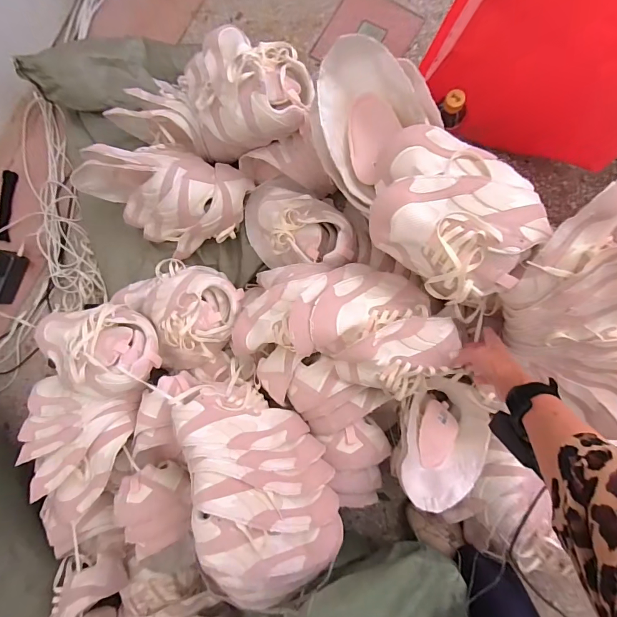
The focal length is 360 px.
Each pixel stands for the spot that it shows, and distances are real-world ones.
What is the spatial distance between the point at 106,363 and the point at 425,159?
22.98 inches

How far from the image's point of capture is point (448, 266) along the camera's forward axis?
46.6 centimetres

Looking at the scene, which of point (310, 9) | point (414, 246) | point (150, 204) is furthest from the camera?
point (310, 9)

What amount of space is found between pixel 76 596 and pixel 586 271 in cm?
99.5

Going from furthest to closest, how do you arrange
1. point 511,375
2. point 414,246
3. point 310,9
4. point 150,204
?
point 310,9 → point 150,204 → point 414,246 → point 511,375

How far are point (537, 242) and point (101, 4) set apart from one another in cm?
114.0

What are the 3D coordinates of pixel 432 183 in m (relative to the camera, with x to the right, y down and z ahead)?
(0.158, -0.159, 0.458)

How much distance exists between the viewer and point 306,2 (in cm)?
83.1

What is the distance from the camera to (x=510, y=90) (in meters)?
0.592

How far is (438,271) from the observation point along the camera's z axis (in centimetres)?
49.0

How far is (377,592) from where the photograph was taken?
0.457m

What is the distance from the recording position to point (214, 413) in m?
0.579

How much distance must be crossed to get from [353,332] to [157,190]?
0.489 metres

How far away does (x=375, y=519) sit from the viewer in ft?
2.630

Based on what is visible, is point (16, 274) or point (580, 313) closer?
point (580, 313)

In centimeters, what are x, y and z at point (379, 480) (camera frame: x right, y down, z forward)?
(12.8, 31.2, 65.0)

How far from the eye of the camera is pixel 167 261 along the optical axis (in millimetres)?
771

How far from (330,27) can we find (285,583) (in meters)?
1.106

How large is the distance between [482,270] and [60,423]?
2.434 feet

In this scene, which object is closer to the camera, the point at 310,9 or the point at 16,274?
the point at 310,9

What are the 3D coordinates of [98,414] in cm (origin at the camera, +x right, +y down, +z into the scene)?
(-36.8, 18.7, 63.1)

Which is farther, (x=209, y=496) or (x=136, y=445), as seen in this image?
(x=136, y=445)

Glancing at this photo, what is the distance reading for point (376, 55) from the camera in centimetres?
46.2
